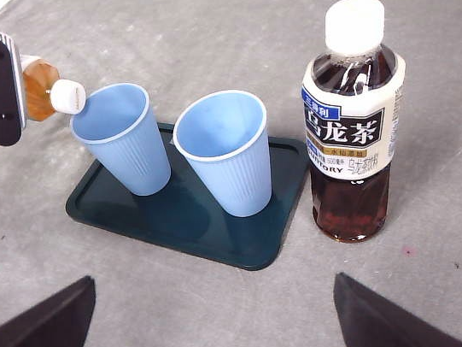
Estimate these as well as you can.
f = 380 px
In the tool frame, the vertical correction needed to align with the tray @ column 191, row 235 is 11.3 centimeters down.
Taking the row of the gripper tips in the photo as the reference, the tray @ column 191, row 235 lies above it.
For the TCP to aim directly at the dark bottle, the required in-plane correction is 8.7 centimeters to the right and 1.8 centimeters up.
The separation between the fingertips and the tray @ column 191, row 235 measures 27.8 centimeters.
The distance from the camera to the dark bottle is 24.4 centimeters.
